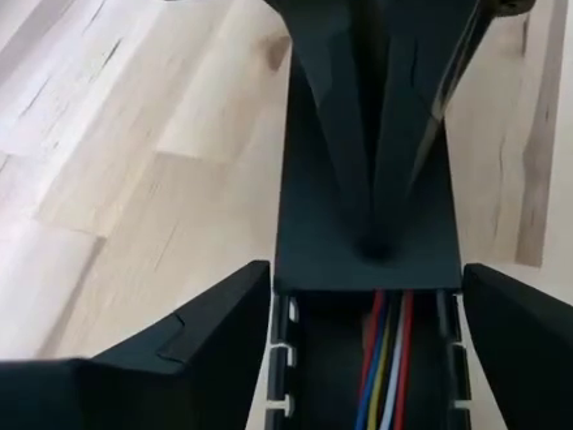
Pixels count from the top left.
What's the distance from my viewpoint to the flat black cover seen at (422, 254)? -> Approx. 10.2 cm
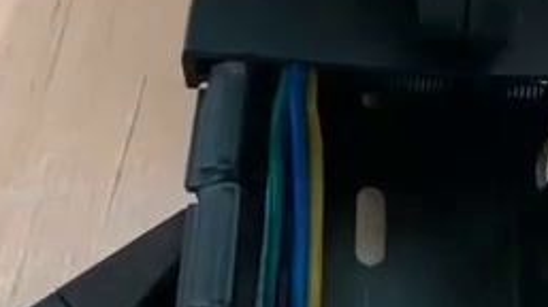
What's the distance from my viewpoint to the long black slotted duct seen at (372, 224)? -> Approx. 10.7 cm
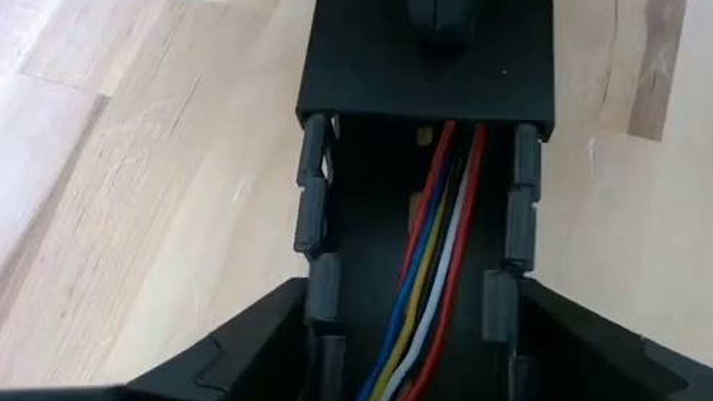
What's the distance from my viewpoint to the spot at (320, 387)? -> Approx. 9.1 cm
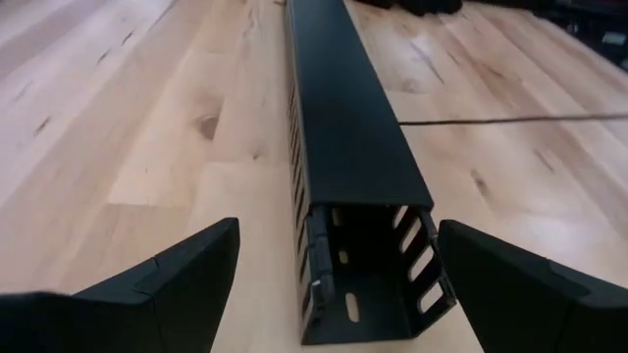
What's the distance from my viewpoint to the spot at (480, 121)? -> Approx. 27.4 cm
